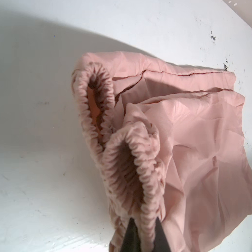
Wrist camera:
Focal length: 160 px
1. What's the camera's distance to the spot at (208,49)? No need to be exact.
approximately 16 in
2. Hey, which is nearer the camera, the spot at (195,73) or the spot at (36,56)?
the spot at (36,56)
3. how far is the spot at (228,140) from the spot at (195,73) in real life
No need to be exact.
approximately 6 in
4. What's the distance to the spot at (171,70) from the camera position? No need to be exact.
approximately 11 in
